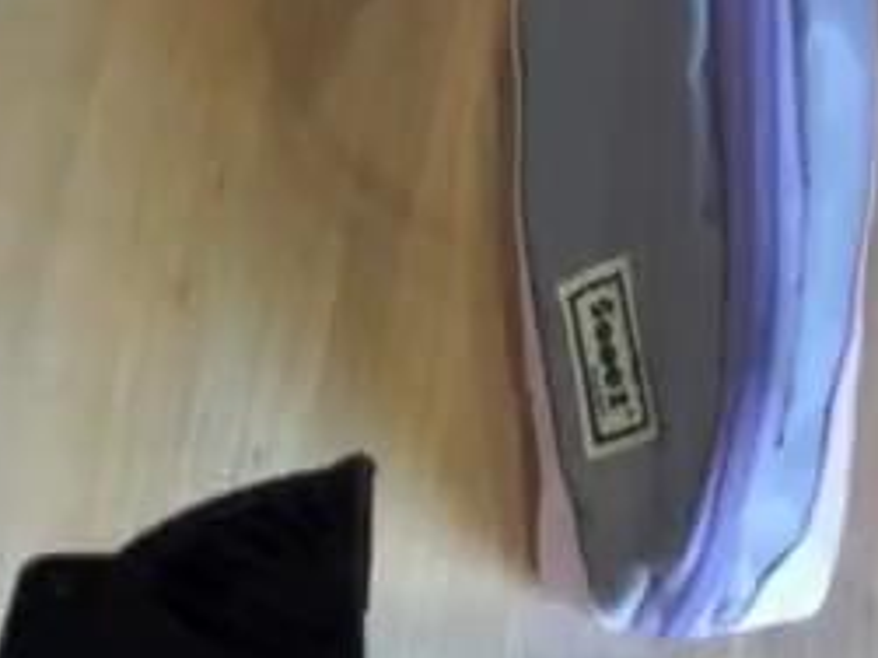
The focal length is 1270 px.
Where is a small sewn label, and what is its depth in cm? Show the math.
Location: (596, 288)
Endpoints: (592, 269), (623, 448)
Size in pixels = √((623 - 592)² + (448 - 269)²) = 182 px
Actual size ≈ 4.1 cm
Depth = focal length · actual size / size in pixels = 1270 · 4.1 / 182 = 28.6 cm
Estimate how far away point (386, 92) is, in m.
0.351
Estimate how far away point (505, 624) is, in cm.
32.3
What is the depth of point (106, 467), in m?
0.334
